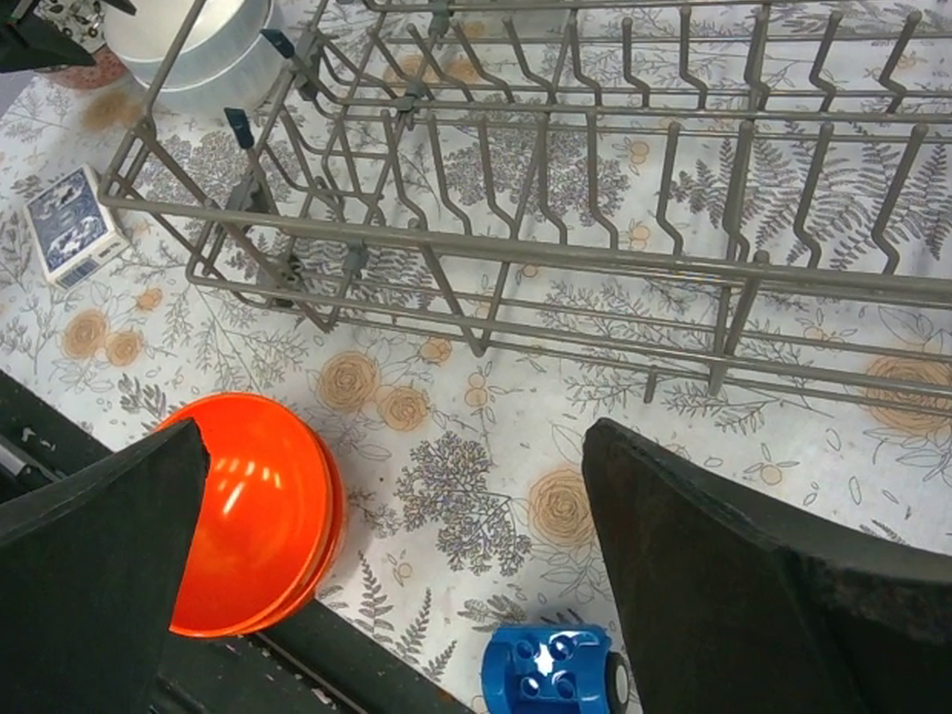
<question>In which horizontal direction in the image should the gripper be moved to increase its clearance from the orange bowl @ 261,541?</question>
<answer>right</answer>
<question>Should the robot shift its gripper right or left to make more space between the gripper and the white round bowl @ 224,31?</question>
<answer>right</answer>
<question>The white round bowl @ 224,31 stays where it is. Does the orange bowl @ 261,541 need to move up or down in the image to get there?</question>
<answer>up</answer>
